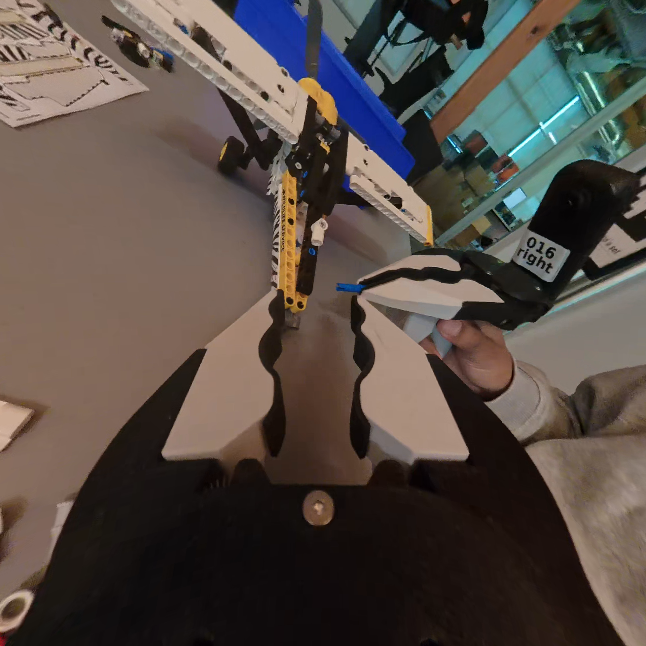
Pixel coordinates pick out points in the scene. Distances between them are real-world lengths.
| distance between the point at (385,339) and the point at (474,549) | 6.3 cm |
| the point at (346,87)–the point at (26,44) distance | 29.5 cm |
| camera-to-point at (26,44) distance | 18.4 cm |
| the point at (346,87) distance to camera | 33.7 cm |
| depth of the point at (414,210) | 26.2 cm |
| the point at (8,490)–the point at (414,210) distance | 30.6 cm |
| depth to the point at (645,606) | 15.1 cm |
